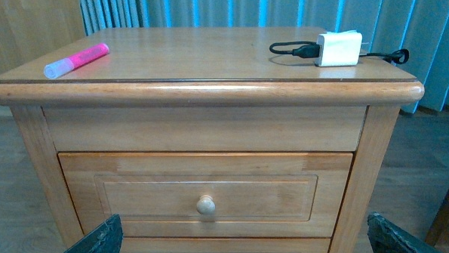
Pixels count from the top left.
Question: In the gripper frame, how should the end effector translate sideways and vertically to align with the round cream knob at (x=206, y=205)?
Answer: 0.021 meters left and 0.187 meters down

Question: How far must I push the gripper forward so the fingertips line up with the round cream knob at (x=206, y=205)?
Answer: About 0.235 meters

